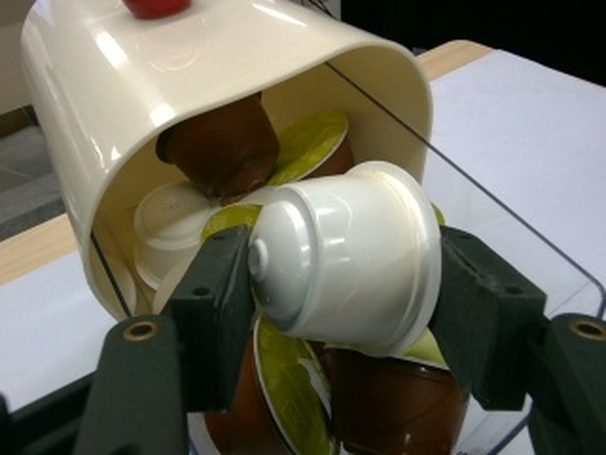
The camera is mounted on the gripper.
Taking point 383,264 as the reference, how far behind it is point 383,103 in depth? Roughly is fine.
78 millimetres
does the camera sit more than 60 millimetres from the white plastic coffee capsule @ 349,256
Yes
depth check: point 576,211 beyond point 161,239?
Yes
